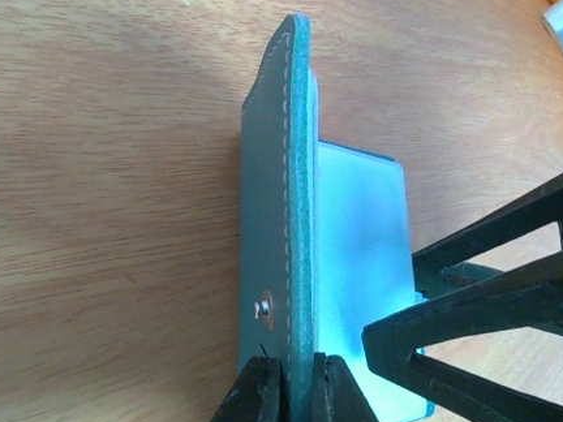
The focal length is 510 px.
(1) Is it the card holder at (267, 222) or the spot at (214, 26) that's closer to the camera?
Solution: card holder at (267, 222)
